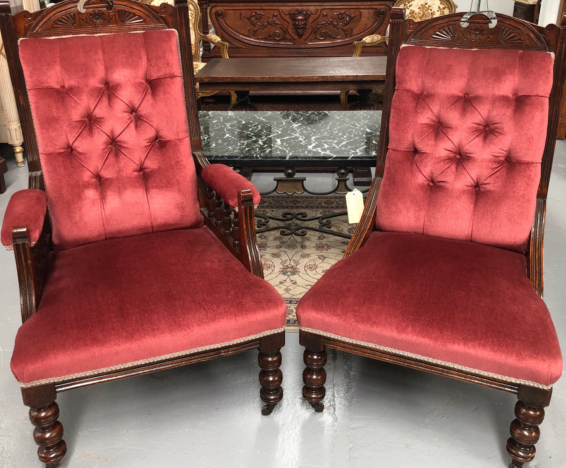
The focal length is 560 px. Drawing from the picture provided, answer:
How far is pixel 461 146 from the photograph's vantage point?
73.6 inches

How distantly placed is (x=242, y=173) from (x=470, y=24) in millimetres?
1664

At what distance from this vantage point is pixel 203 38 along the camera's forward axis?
4.82 meters

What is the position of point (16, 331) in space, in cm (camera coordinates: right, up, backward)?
(-103, -38, -216)

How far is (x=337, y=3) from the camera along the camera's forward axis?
5559 millimetres

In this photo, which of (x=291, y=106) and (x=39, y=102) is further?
(x=291, y=106)

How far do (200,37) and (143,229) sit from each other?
332cm

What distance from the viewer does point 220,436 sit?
169 cm

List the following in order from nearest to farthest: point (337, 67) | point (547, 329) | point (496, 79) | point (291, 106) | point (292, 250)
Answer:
1. point (547, 329)
2. point (496, 79)
3. point (292, 250)
4. point (337, 67)
5. point (291, 106)

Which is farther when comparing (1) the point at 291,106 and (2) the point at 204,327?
(1) the point at 291,106

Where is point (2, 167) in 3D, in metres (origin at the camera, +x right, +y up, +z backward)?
(-1.69, 0.40, -3.39)

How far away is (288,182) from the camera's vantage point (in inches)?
110

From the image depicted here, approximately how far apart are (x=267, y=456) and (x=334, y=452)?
196mm

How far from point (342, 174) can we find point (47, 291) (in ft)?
4.96

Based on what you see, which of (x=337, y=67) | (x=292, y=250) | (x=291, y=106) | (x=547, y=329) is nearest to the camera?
(x=547, y=329)

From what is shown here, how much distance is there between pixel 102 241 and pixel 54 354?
57cm

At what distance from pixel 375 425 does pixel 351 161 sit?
122 cm

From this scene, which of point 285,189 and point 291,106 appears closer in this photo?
point 285,189

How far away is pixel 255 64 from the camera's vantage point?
12.2 ft

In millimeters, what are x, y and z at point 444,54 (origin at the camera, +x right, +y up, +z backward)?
(531, 591, -1840)

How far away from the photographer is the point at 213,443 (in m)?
1.67

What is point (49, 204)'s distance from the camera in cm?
185

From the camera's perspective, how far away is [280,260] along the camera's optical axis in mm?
2642
